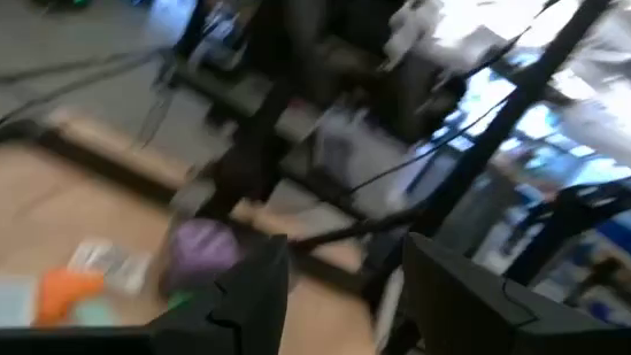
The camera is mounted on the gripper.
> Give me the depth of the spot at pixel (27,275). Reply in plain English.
The z-distance from the camera to the spot at pixel (27,275) is 43.3 centimetres.
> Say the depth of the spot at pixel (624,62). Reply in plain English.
The range from the camera to the spot at pixel (624,62) is 372.5 centimetres.
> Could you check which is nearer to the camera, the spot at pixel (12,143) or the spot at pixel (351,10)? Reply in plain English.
Between the spot at pixel (12,143) and the spot at pixel (351,10), the lens is nearest to the spot at pixel (351,10).
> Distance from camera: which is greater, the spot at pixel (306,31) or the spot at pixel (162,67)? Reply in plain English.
Between the spot at pixel (306,31) and the spot at pixel (162,67), the more distant from the lens is the spot at pixel (162,67).
